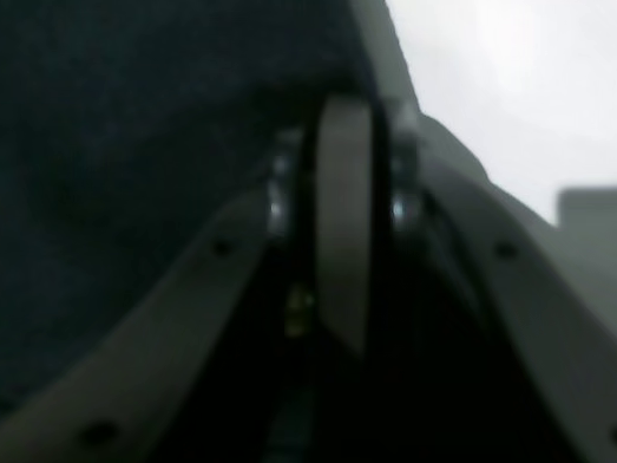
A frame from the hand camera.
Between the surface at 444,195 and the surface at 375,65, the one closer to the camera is the surface at 444,195.
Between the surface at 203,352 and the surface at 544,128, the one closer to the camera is the surface at 203,352.
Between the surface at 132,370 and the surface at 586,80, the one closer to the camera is the surface at 132,370.
